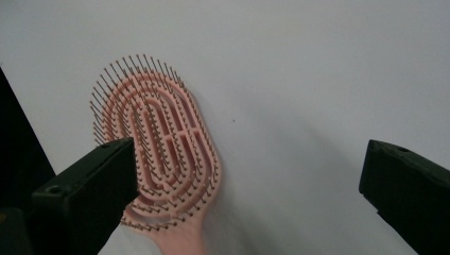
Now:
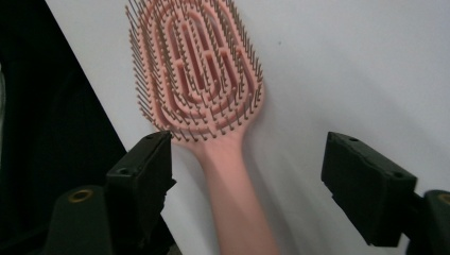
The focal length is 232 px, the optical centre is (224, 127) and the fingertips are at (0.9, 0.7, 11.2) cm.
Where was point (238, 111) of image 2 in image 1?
[197, 194]
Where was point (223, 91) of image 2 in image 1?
[182, 175]
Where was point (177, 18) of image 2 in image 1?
[139, 106]
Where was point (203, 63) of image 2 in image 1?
[163, 148]
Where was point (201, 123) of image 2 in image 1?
[162, 211]
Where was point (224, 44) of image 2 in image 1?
[183, 127]
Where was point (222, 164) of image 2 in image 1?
[184, 252]
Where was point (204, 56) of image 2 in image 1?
[164, 141]
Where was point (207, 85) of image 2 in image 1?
[167, 170]
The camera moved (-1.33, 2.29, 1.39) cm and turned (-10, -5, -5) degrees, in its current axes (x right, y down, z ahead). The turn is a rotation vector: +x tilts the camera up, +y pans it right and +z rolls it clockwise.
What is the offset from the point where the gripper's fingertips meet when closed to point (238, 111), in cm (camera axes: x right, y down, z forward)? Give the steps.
Same point in image 1: (197, 194)
Lens distortion: small
Corrected for the turn = (197, 194) rotated by (10, 5, 5) degrees = (214, 150)
Disparity in y = 150 - 111 = 39 px
Pixels from centre = 150 - 127 = 23 px
Depth = (focal length · move down - pixels from centre · move ahead) / disparity = (232 · 2.29 - 23 · 1.39) / 39 = (531.28 - 31.97) / 39 = 499.31 / 39 = 12.8 cm
Right of the camera = (x - centre x) · depth / focal length = (238 - 224) · 12.8 / 232 = 0.8 cm
Down from the camera = (y - centre y) · depth / focal length = (111 - 127) · 12.8 / 232 = -0.9 cm
From the fingertips = (right, down, depth) - fingertips = (0.8, -0.9, 12.8) - (0.9, 0.7, 11.2) = (-0.1, -1.6, 1.6) cm
Between the fingers? no
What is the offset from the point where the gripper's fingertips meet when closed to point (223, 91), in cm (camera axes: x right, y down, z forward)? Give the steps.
Same point in image 1: (182, 175)
Lens distortion: small
Corrected for the turn = (182, 175) rotated by (10, 5, 5) degrees = (201, 131)
Disparity in y = 131 - 91 = 40 px
Pixels from centre = 131 - 127 = 4 px
Depth = (focal length · move down - pixels from centre · move ahead) / disparity = (232 · 2.29 - 4 · 1.39) / 40 = (531.28 - 5.56) / 40 = 525.72 / 40 = 13.1 cm
Right of the camera = (x - centre x) · depth / focal length = (223 - 224) · 13.1 / 232 = -0.1 cm
Down from the camera = (y - centre y) · depth / focal length = (91 - 127) · 13.1 / 232 = -2.0 cm
From the fingertips = (right, down, depth) - fingertips = (-0.1, -2.0, 13.1) - (0.9, 0.7, 11.2) = (-1.0, -2.7, 1.9) cm
Between the fingers? no
